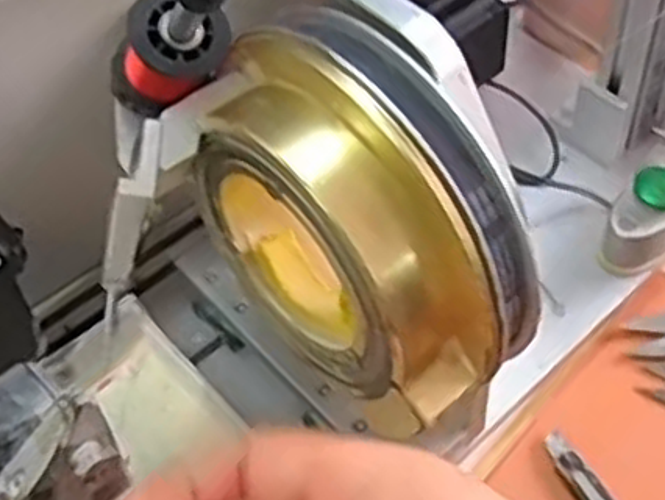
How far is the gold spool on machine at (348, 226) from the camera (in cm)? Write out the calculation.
Edges: (234, 44), (489, 381)
Real size: about 11.8 cm
Apparent size = sqrt((489 - 234)^2 + (381 - 44)^2) = 423 px
Focal length: about 980 px
Depth = focal length * real size / apparent size = 980 * 11.8 / 423 = 27.3 cm
